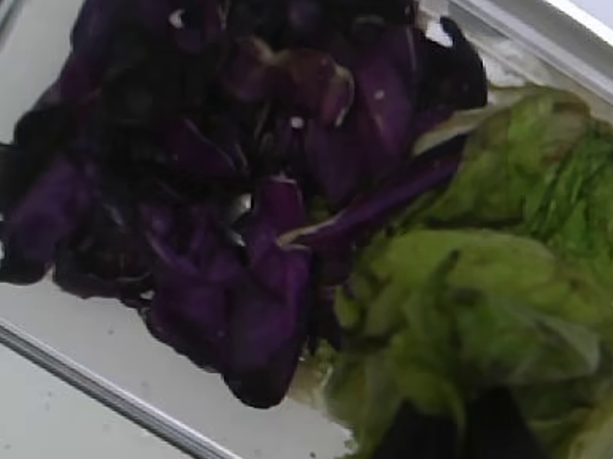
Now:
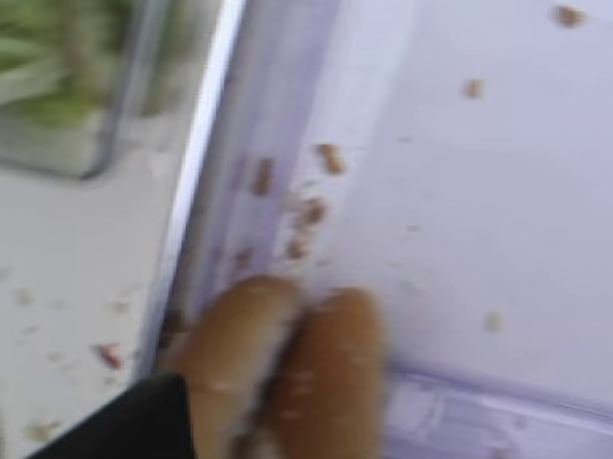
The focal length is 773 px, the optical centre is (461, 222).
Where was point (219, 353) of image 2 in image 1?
out of view
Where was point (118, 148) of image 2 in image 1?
out of view
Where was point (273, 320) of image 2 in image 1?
out of view
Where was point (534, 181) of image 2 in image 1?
out of view
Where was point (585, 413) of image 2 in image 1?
out of view
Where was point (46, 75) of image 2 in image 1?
hidden
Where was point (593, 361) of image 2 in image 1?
out of view
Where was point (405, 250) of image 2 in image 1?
out of view
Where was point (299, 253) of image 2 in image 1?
out of view
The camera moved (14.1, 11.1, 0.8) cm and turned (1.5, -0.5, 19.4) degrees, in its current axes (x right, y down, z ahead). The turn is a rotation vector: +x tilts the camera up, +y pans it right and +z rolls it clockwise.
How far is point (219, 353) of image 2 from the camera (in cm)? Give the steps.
Match in image 1: out of view, so can't triangulate
Estimated depth ≈ 17.6 cm
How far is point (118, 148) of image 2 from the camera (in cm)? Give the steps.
Match in image 1: out of view, so can't triangulate
Estimated depth ≈ 24.1 cm
